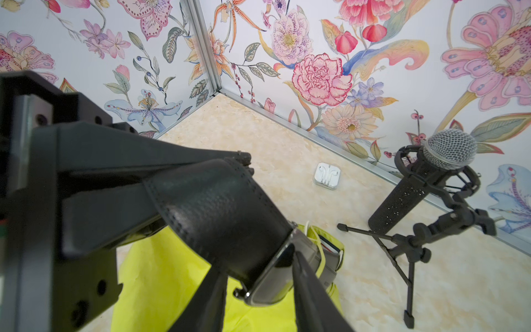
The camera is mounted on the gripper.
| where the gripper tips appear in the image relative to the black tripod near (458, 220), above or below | below |
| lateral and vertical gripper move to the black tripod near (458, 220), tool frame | right: 0.231 meters, down: 0.069 meters |
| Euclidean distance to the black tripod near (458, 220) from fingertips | 0.262 meters |
